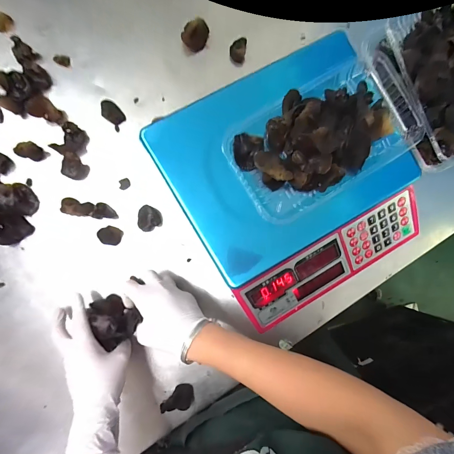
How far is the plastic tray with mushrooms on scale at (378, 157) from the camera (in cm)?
34.0
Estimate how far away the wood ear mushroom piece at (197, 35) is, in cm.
45.1
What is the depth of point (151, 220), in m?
0.43
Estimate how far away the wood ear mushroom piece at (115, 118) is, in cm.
43.5
